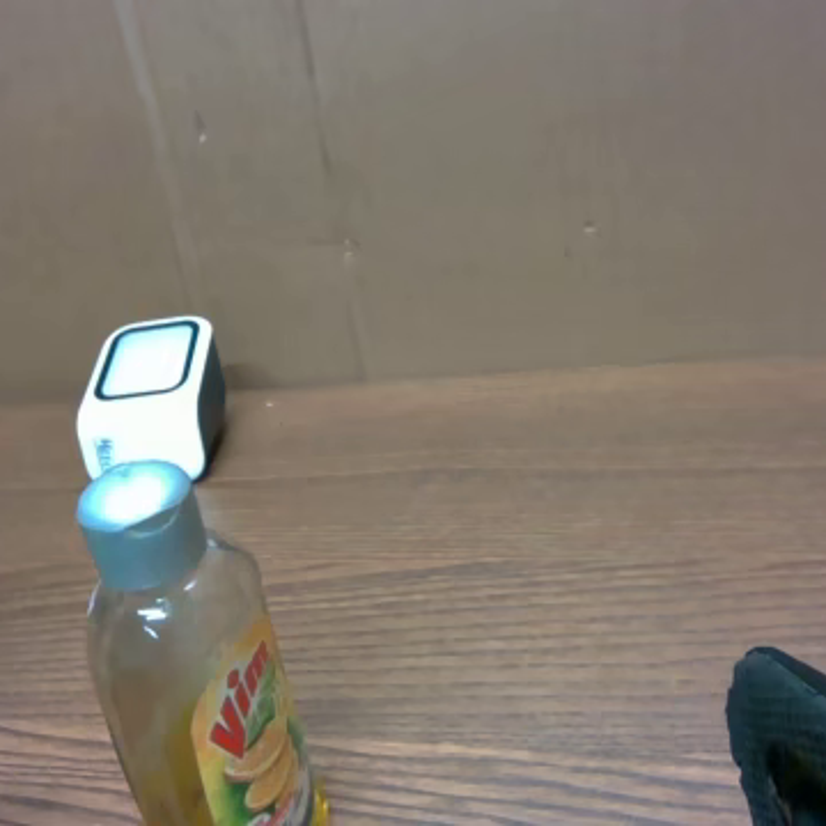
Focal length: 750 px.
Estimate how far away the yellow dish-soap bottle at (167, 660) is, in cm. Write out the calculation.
Actual size ≈ 5.3 cm
Opposite edges: (94, 683), (272, 630)
Apparent size = √((272 - 94)² + (683 - 630)²) = 186 px
Depth = focal length × actual size / apparent size = 750 × 5.3 / 186 = 21.4 cm
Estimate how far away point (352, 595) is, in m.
0.40
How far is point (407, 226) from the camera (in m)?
0.59
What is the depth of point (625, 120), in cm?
52.6
